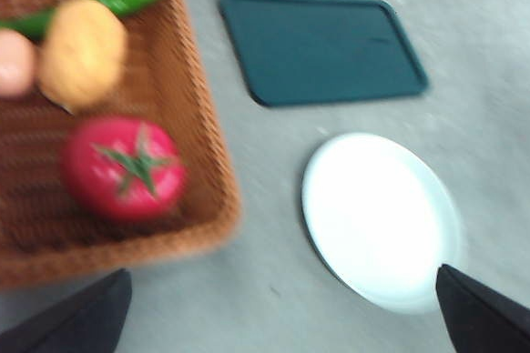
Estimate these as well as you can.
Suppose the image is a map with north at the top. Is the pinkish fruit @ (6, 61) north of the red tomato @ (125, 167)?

yes

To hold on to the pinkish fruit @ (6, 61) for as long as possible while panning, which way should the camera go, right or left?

left

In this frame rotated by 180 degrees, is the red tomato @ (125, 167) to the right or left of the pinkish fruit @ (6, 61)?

left

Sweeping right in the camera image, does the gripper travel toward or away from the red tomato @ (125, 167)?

away from

